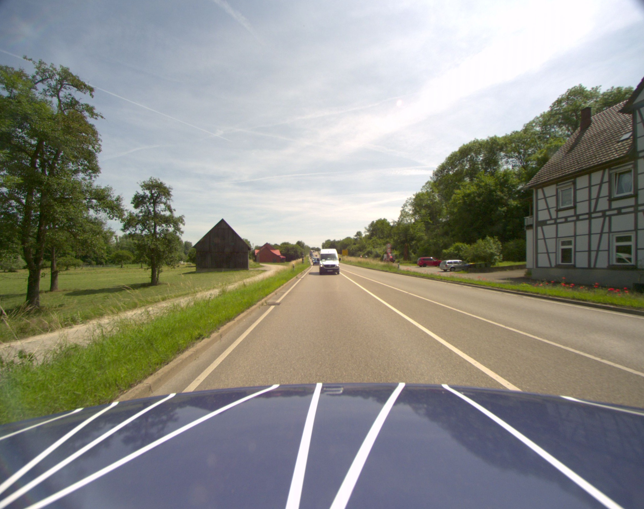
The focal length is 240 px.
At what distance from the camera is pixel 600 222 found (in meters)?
16.6

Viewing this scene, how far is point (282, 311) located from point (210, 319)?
7.78 ft

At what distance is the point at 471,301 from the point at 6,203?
23.3m

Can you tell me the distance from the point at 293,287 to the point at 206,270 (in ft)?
135

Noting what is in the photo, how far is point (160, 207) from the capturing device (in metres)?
26.2

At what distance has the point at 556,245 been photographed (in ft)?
63.7

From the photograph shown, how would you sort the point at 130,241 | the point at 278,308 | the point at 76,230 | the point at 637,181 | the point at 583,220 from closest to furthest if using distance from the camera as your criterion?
1. the point at 278,308
2. the point at 76,230
3. the point at 637,181
4. the point at 583,220
5. the point at 130,241

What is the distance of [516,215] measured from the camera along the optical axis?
1601 inches

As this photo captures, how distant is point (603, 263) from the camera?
16.3m

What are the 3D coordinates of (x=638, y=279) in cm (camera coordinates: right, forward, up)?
(1759, 1375, -144)

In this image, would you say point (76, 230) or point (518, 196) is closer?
point (76, 230)

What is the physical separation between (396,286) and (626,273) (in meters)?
14.2

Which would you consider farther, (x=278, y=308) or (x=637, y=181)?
(x=637, y=181)

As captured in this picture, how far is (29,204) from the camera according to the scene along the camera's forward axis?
14467 millimetres

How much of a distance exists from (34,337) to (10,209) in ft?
44.5

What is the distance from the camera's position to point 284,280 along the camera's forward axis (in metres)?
16.1

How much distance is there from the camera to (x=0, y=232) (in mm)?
13625

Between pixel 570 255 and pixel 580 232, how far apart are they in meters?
4.32

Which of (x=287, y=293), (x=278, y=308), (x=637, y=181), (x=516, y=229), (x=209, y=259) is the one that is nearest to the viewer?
(x=278, y=308)

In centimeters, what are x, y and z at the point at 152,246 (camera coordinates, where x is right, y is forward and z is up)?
(-1694, 2423, 74)

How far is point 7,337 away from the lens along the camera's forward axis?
7.35 m

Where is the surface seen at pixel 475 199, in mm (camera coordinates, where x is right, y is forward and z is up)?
(27709, 44952, 9856)

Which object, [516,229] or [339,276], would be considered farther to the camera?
[516,229]
